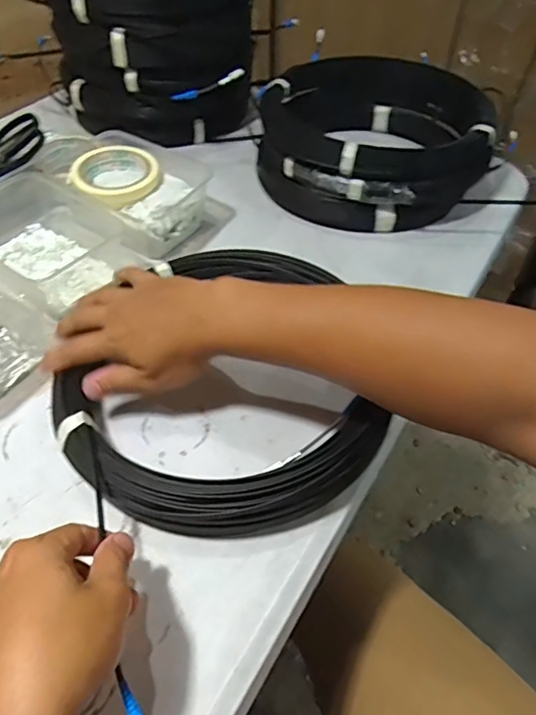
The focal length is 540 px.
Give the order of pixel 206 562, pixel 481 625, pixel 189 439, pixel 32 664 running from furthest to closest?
pixel 481 625 → pixel 189 439 → pixel 206 562 → pixel 32 664

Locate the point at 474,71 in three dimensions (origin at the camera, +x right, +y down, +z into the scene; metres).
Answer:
(0.475, -0.657, 1.236)

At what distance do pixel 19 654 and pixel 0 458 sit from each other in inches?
9.42

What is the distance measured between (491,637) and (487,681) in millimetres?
689

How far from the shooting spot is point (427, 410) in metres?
0.343

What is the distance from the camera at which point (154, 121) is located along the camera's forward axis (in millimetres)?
743

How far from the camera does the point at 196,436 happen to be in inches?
18.52

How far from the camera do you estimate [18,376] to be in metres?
0.507

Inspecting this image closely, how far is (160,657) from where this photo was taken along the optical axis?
13.83 inches

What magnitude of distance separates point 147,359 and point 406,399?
0.656 ft

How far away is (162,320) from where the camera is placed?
423mm

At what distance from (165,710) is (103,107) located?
0.716 m

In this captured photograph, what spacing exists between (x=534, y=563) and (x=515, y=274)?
76.9 cm

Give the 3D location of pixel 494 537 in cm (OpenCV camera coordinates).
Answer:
(48.6, 38.6, 115.5)

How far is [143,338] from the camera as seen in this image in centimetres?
42.3

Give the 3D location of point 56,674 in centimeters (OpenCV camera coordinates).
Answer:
(-9.7, 14.6, 24.7)

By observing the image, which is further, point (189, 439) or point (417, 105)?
point (417, 105)

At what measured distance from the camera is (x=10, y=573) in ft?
0.915

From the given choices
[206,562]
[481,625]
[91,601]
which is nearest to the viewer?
[91,601]

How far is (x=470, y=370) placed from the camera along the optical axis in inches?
12.28

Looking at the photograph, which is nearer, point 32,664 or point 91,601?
point 32,664

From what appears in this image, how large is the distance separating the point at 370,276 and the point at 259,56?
114.3cm

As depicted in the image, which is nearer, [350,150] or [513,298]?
[350,150]
